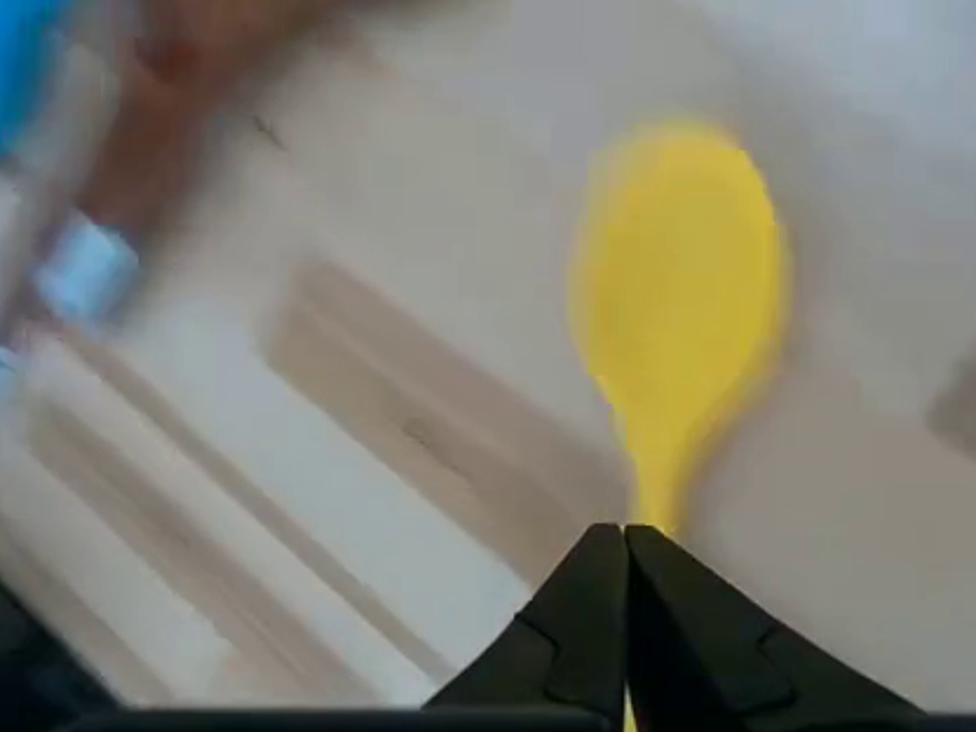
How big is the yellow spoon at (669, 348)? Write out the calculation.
True span ≈ 8.4 cm
Opposite edges: (635, 511), (715, 130)
Apparent span = √((715 - 635)² + (511 - 130)²) = 389 px
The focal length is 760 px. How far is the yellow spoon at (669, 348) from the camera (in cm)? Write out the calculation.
Depth = focal length · true span / apparent span = 760 · 8.4 / 389 = 16.4 cm
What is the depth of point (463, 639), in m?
0.21
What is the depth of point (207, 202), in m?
0.22
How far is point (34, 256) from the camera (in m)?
0.25
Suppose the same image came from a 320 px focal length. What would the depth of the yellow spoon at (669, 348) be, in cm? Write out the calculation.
Depth = focal length · true span / apparent span = 320 · 8.4 / 389 = 6.9 cm
